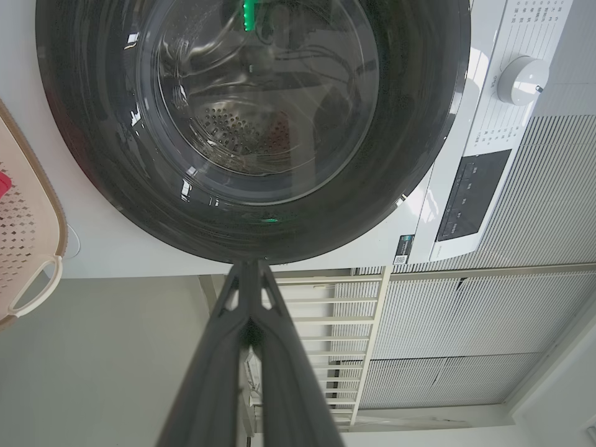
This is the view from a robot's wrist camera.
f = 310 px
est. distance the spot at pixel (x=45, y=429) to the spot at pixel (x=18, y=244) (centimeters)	41
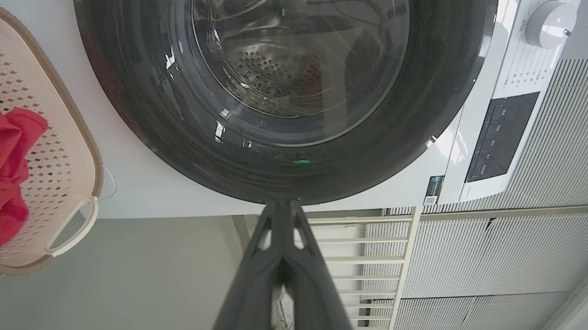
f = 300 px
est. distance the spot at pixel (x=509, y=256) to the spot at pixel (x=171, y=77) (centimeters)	228
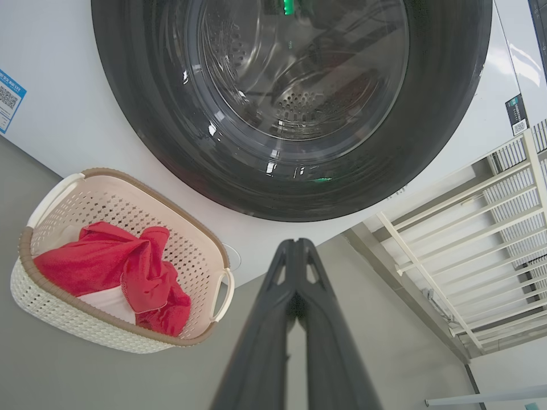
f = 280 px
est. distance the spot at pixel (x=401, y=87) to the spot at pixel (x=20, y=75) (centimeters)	54
